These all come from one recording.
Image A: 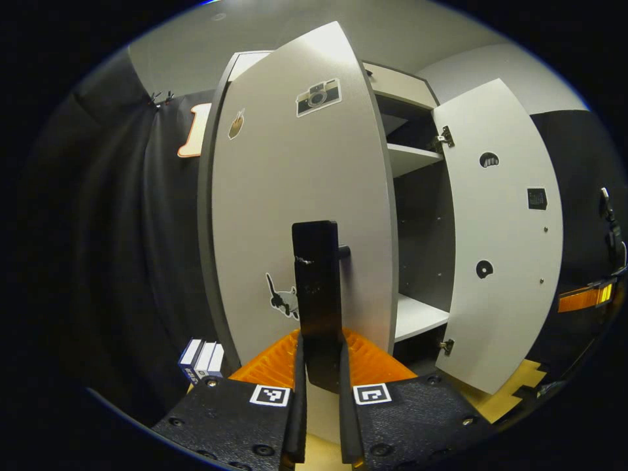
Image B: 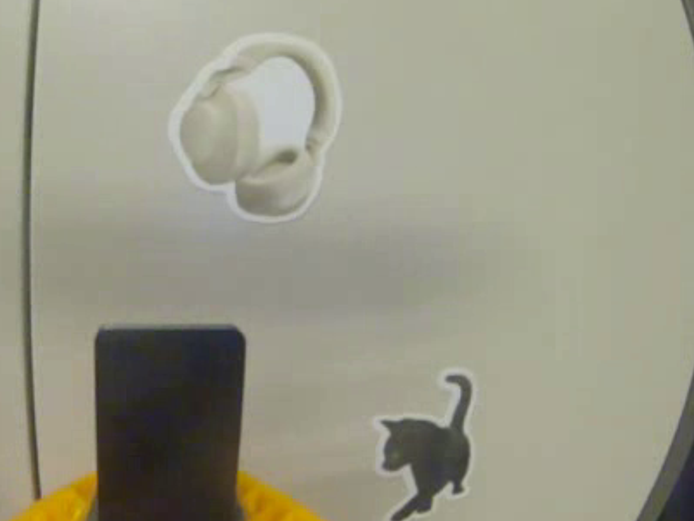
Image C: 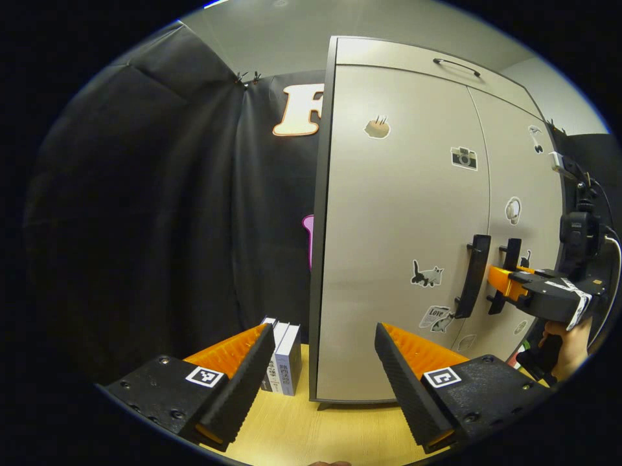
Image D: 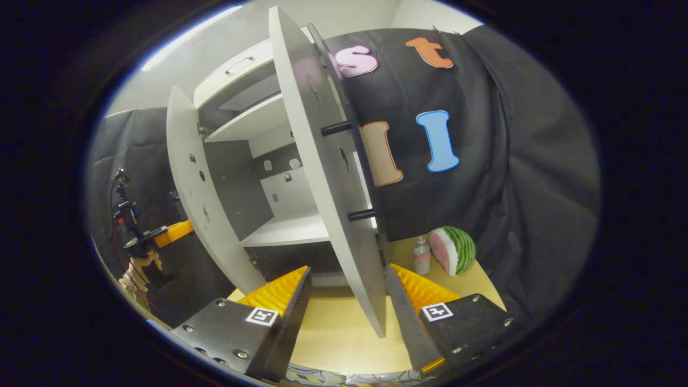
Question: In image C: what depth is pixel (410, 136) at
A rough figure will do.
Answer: 246 mm

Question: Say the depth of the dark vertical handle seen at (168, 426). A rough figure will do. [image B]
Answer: 95 mm

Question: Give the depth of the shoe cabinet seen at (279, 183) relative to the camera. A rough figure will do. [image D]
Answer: 596 mm

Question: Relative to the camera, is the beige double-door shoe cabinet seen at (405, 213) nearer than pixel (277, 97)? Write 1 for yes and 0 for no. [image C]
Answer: 1

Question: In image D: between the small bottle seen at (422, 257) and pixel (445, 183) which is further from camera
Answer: pixel (445, 183)

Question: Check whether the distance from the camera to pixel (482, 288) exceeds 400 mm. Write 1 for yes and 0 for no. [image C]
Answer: 0

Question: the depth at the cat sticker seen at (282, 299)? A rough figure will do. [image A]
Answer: 179 mm

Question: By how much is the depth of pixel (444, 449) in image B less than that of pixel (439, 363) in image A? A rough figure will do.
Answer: 250 mm

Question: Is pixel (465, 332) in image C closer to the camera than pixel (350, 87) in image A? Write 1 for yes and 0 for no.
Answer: 0

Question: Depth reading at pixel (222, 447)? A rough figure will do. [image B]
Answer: 98 mm

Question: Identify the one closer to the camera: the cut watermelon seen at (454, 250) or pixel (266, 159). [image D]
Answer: the cut watermelon seen at (454, 250)

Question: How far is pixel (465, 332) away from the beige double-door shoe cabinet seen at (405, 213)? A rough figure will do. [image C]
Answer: 279 mm

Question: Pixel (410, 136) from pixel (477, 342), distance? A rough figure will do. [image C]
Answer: 445 mm

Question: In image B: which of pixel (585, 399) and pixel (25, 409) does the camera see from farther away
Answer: pixel (585, 399)

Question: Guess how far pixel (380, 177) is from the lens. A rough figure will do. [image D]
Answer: 594 mm

